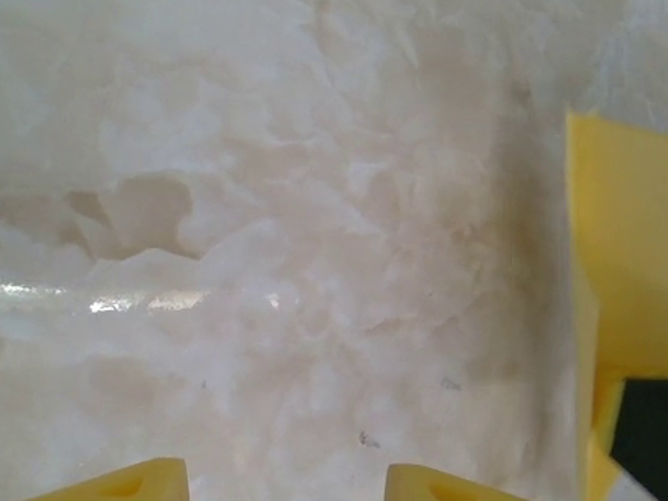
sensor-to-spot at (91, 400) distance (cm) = 17.0
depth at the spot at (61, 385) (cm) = 16.5
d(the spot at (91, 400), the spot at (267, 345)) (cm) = 6.4
